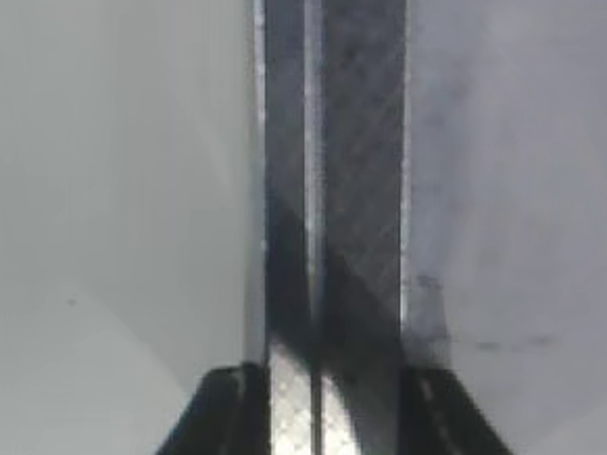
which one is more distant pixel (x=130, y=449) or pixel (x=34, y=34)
Pixel (x=130, y=449)
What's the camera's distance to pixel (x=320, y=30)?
10.6 cm
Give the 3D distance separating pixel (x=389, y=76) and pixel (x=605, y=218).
3.0 cm
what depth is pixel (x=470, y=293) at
11.8 cm
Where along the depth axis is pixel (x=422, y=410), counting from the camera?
10.5 cm
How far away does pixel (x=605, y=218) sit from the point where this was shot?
11.6 cm
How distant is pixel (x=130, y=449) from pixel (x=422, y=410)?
4.2 cm
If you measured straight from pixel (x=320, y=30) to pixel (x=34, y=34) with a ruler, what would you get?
3.1 cm
